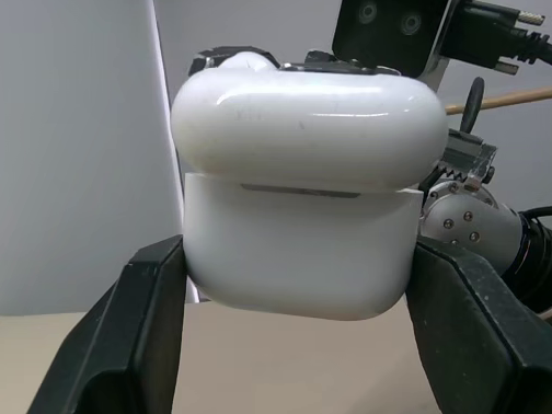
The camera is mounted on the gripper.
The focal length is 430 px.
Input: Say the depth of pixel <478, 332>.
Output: Roughly 6.6 cm.
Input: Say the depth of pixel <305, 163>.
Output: Roughly 7.5 cm.
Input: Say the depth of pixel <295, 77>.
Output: Roughly 7.5 cm.
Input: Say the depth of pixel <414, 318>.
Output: Roughly 9.3 cm.
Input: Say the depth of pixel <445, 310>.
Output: Roughly 7.8 cm.
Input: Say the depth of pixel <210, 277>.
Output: Roughly 9.1 cm.
